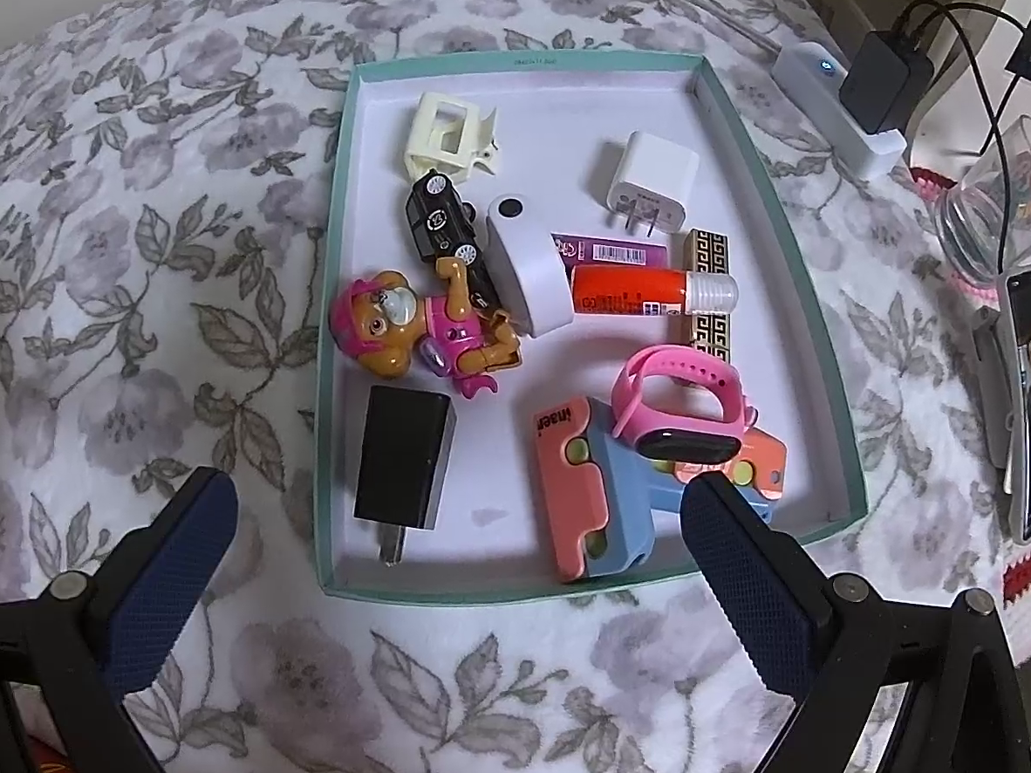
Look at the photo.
### Would a hand coming straight in from the right edge of the frame pass the red tube's horizontal position before reaching the cream clip's? Format: JSON
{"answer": "yes"}

### To make space for a caption beside the white charger located at (646, 183), away from the pink dog toy, should the image be padded on the left or right edge? Format: JSON
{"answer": "right"}

### If this photo were turned upside down, would the black plug show up to the right or left of the red tube? Format: JSON
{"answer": "left"}

### Splitting the picture with one vertical line so the cream clip and the black plug land on different sides, which side gets the black plug: right or left? Format: JSON
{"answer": "right"}

### Held up as a printed transparency and seen from its printed side, which side of the white charger located at (646, 183) would the pink dog toy be on, right or left? Format: JSON
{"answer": "left"}

